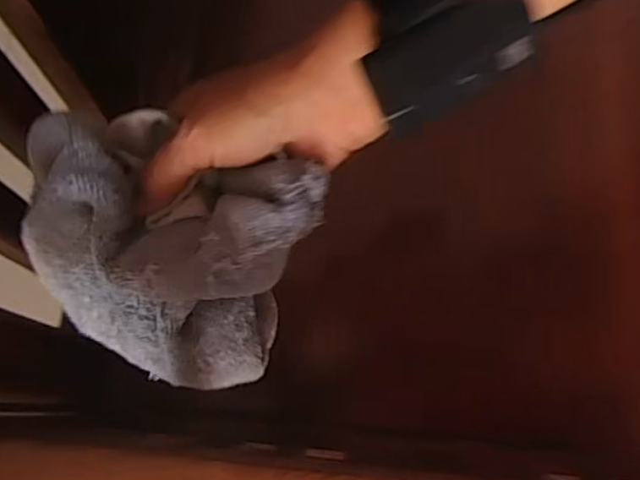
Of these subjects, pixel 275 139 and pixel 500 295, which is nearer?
pixel 275 139

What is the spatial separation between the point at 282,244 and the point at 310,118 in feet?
0.19

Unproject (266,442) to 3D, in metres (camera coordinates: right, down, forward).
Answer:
(-0.042, 0.160, 0.511)

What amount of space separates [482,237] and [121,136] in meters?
0.51

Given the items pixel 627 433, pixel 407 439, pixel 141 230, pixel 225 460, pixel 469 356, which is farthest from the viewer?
pixel 469 356

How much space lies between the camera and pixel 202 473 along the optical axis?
9.03 inches

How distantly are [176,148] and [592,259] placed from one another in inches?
21.25

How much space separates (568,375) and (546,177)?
215mm

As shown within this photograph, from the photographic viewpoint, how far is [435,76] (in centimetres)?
25.3

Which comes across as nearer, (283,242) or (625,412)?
(283,242)

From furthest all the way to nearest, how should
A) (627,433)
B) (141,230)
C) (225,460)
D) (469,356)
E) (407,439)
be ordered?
(469,356) → (627,433) → (407,439) → (141,230) → (225,460)

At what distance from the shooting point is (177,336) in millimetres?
324

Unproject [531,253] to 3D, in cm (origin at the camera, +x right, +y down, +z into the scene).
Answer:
(23.7, 1.6, 72.5)

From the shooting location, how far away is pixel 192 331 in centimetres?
32.8

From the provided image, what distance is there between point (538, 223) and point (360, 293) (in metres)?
0.22

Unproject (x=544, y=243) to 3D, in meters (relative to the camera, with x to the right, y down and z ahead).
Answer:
(0.251, 0.004, 0.721)

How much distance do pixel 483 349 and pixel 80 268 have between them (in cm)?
50.6

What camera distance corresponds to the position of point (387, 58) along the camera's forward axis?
0.836 feet

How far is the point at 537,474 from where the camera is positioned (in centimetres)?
50.7

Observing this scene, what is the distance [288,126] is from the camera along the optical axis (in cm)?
29.6

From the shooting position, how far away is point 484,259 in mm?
740

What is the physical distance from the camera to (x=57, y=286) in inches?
12.89

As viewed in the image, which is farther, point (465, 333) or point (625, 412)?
point (465, 333)
